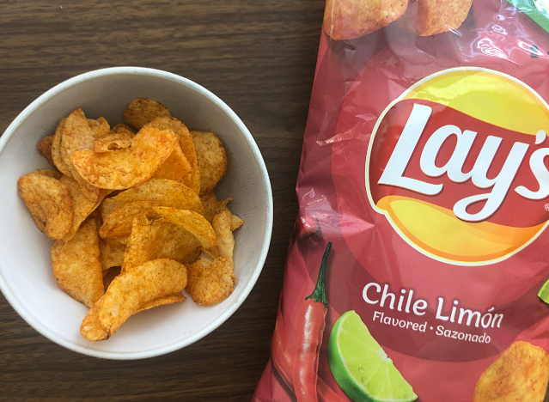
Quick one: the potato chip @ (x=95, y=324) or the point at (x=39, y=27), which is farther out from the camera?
The point at (x=39, y=27)

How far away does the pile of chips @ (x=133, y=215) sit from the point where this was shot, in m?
Roughly 0.260 m

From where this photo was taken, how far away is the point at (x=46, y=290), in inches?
Roughly 10.2 in

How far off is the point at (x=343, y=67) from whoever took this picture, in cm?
Roughly 26.7 cm

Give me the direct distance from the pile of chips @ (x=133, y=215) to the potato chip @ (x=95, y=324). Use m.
Roughly 0.058 m

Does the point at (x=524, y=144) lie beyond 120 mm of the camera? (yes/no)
Yes

